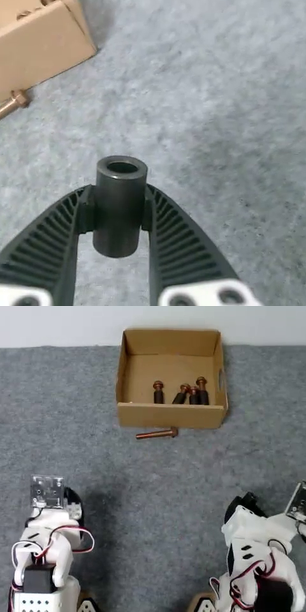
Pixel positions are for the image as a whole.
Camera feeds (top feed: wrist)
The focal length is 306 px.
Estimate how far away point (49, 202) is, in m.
0.255
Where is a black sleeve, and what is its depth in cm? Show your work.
Location: (120, 217)
Edges: (98, 205), (144, 208)
Apparent size = √((144 − 98)² + (208 − 205)²) = 46 px
Real size ≈ 1.8 cm
Distance from the camera = focal length × real size ÷ apparent size = 306 × 1.8 ÷ 46 = 12.0 cm
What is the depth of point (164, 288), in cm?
8.0
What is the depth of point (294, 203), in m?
0.202
